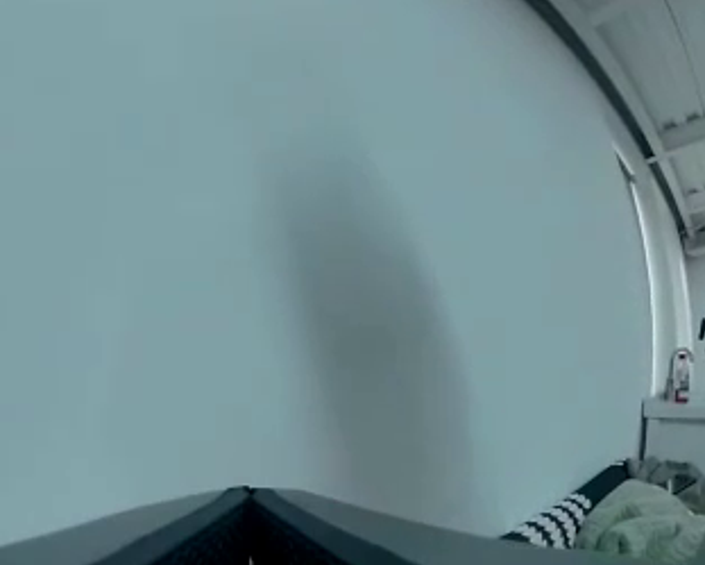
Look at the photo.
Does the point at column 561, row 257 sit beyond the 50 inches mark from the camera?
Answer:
No
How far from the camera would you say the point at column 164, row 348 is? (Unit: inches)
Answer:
Roughly 10.8 inches
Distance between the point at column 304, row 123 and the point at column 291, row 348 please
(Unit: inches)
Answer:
Roughly 11.5 inches
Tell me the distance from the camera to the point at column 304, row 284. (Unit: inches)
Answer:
Roughly 15.0 inches
